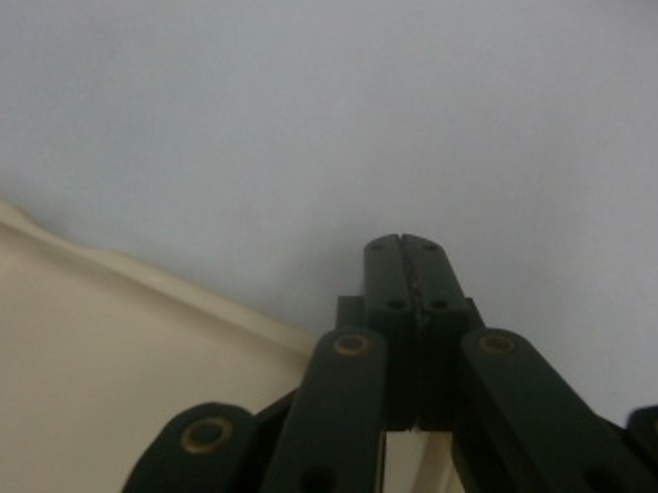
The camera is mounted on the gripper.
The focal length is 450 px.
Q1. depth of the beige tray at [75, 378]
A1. 8.5 cm.

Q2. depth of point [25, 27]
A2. 11.7 cm.

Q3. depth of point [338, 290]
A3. 10.2 cm.

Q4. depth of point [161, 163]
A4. 11.4 cm.

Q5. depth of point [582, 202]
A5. 13.1 cm.

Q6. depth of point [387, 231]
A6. 11.4 cm.

